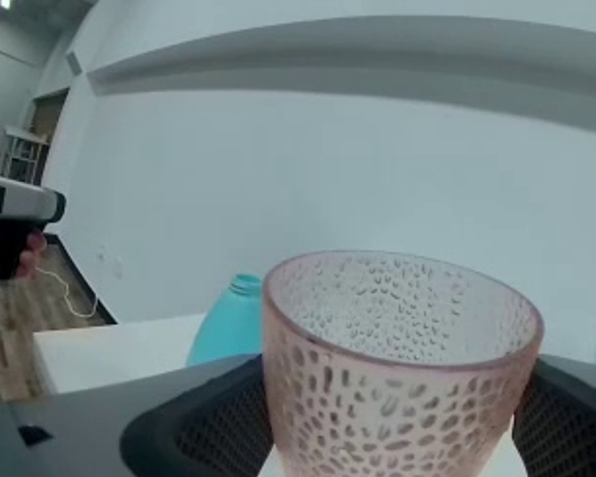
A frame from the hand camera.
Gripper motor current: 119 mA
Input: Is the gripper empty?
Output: No, the gripper is holding something between its fingers.
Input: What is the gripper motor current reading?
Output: The gripper motor current is 119 mA.
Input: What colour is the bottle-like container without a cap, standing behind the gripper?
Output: Teal blue
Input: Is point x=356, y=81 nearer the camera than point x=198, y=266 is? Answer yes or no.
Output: yes
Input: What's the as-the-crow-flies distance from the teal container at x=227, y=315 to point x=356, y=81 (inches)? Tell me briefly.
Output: Straight-line distance, the teal container at x=227, y=315 to point x=356, y=81: 32.7 inches.
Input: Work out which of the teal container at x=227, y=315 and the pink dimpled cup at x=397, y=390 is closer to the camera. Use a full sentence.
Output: Of the pink dimpled cup at x=397, y=390 and the teal container at x=227, y=315, the one nearer the lens is the pink dimpled cup.
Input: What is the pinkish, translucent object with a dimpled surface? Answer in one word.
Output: Cup
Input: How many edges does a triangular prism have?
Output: A triangular prism has nine edges.
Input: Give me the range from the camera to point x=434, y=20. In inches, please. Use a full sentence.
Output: The depth at point x=434, y=20 is 21.4 inches.
